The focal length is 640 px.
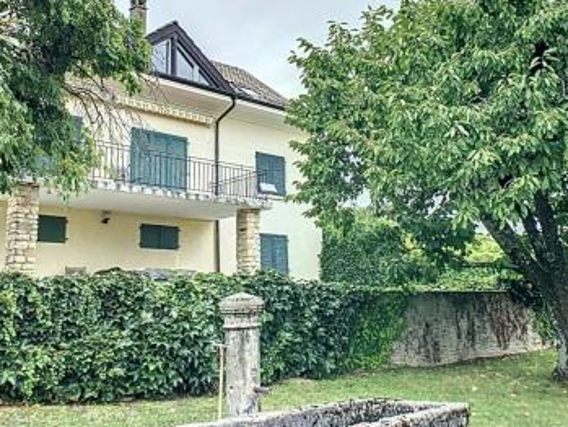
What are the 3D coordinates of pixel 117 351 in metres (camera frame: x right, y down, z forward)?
(-2.11, 1.72, 8.45)

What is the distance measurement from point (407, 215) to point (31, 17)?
6604 mm

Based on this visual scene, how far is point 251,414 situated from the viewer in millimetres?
6188

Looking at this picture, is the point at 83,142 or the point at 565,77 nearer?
the point at 565,77

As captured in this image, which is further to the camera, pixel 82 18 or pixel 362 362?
pixel 362 362

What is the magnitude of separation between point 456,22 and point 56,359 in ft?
22.6

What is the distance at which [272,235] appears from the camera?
19.1 meters

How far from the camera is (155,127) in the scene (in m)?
16.4

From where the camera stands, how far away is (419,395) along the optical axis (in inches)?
383

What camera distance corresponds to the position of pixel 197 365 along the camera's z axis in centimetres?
912

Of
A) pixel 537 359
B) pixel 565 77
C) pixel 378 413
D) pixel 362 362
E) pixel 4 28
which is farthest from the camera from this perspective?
pixel 537 359

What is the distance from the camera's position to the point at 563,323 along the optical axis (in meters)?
10.8

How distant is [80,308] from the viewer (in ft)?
26.8

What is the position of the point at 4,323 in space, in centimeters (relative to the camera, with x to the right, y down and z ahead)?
(-321, 124, 758)

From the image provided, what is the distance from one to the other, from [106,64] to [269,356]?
5.23m

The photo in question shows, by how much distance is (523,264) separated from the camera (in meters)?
10.8

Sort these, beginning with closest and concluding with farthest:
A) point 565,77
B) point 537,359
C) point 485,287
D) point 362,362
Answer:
point 565,77 → point 362,362 → point 537,359 → point 485,287

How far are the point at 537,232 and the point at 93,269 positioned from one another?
1010 cm

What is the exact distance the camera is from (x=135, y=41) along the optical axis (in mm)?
10394

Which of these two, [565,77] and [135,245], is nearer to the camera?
[565,77]

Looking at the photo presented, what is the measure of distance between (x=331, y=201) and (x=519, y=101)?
13.4 ft

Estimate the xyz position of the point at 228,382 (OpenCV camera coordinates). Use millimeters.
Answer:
(-537, 1620, 6492)

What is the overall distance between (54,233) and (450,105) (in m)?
10.1
